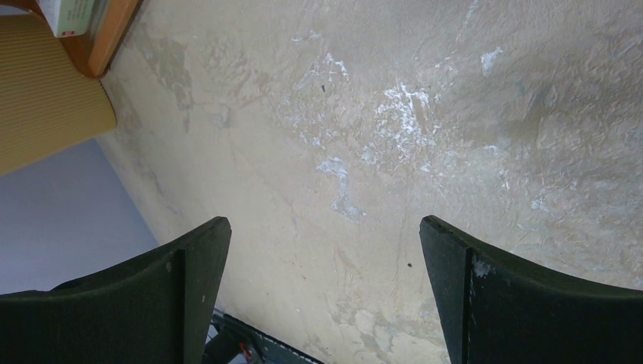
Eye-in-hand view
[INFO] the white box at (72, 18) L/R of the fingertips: Left
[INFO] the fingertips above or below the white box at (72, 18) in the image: Below
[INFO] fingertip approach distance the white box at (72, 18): 29.3 cm
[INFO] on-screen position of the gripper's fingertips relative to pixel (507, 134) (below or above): Below
